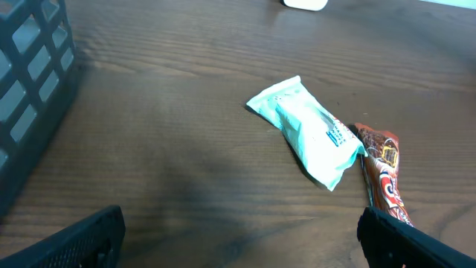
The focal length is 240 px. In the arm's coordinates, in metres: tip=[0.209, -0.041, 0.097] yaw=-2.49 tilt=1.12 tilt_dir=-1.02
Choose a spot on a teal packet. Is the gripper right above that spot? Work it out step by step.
Teal packet: at (323, 141)
Where the gripper would land: (208, 266)
Error right in the image ≈ 0.098 m
Error up in the image ≈ 0.107 m
Image right, in the arm's axes = (cos(yaw), sin(yaw)) = (cos(-2.49), sin(-2.49)) = (-0.795, -0.606)
Image up, in the arm's axes = (-sin(yaw), cos(yaw)) = (0.606, -0.795)
Move = error right × image right + error up × image up = 0.098 × (-0.795, -0.606) + 0.107 × (0.606, -0.795) = (-0.013, -0.144) m
Target = tip + move = (0.209, -0.041) + (-0.013, -0.144) = (0.196, -0.185) m
Distance to move = √((-0.013)² + (-0.144)²) = 0.145 m
Lined up (within 0.02 m)? 0.145 ≥ 0.02, so no
